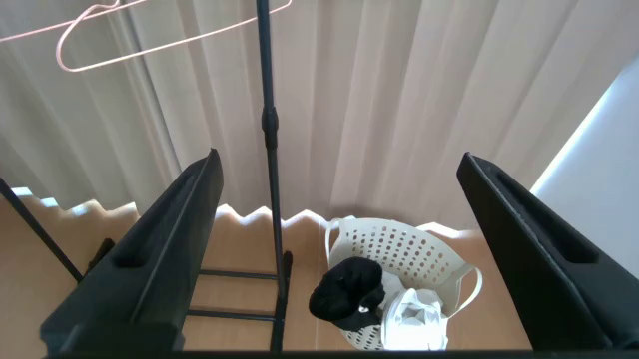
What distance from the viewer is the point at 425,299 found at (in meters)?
0.919

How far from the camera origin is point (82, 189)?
141.0 cm

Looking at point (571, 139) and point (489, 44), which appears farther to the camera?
point (571, 139)

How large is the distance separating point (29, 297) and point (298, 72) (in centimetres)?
128.5

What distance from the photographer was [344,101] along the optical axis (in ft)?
3.417

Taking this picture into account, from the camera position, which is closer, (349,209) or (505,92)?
(505,92)

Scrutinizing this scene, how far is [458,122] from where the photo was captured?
1.090 metres

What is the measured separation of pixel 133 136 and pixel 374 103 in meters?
0.875

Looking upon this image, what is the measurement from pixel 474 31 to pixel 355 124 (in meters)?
0.432

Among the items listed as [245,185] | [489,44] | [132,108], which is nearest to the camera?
[489,44]

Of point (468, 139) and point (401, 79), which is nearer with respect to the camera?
point (401, 79)

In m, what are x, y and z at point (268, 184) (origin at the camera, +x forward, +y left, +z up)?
(1.408, 0.220, -0.025)

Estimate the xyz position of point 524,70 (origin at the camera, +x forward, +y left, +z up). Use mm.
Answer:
(950, -606, 321)

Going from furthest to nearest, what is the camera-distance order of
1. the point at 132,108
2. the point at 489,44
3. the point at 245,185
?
the point at 245,185 → the point at 132,108 → the point at 489,44

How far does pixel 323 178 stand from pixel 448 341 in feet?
2.491

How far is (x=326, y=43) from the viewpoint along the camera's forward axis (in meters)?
0.942

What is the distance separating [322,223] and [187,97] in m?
0.787

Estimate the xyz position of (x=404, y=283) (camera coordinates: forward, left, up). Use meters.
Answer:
(1.297, -0.345, -0.419)

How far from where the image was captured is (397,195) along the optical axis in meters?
1.358

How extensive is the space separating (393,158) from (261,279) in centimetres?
70.6

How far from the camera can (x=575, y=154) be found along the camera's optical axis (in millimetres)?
1111

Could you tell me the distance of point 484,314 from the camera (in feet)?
4.098

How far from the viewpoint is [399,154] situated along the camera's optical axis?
1192 millimetres
